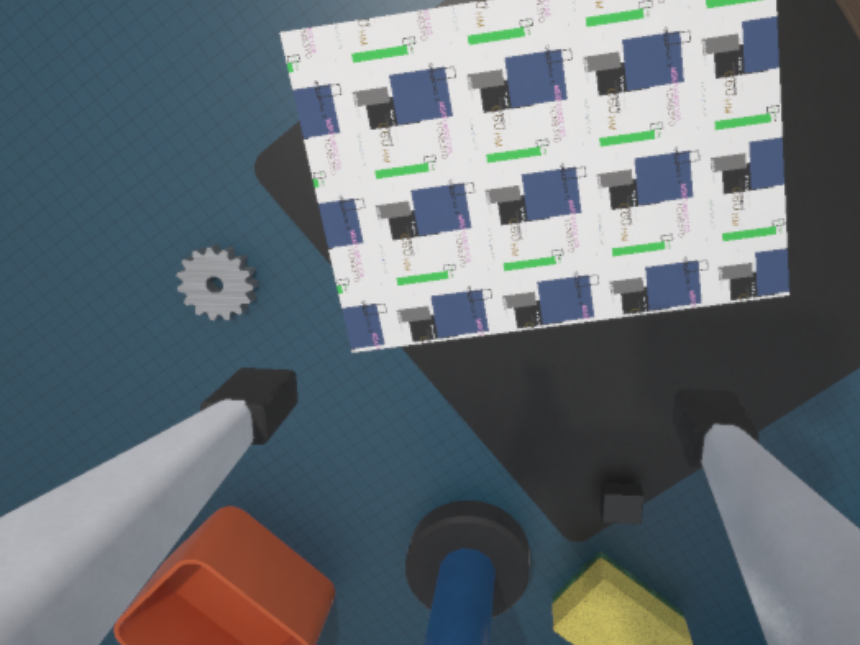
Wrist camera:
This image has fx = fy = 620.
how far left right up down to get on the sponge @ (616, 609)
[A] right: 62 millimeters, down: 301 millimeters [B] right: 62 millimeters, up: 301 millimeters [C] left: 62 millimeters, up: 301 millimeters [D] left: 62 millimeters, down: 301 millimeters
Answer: [A]
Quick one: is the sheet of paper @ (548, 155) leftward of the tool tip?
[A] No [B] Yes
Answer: [A]
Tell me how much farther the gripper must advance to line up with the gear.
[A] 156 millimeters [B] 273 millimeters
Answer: [B]
